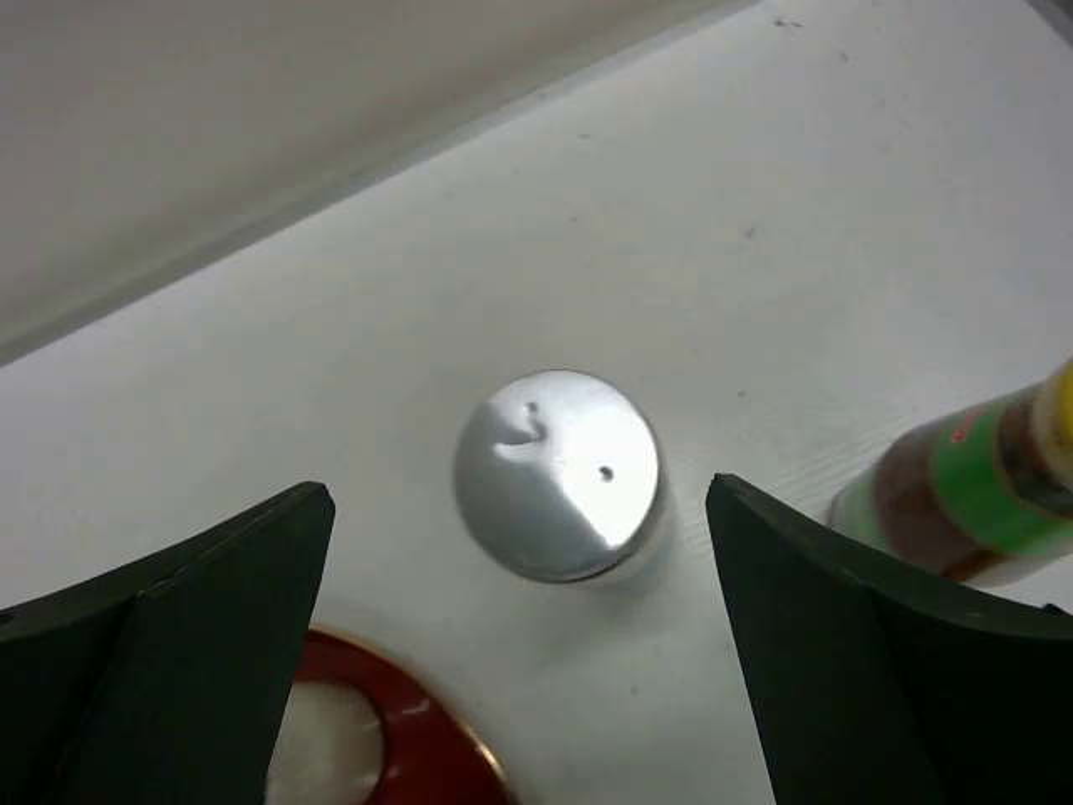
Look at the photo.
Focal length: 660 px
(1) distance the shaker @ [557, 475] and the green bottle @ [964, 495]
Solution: 4.0 inches
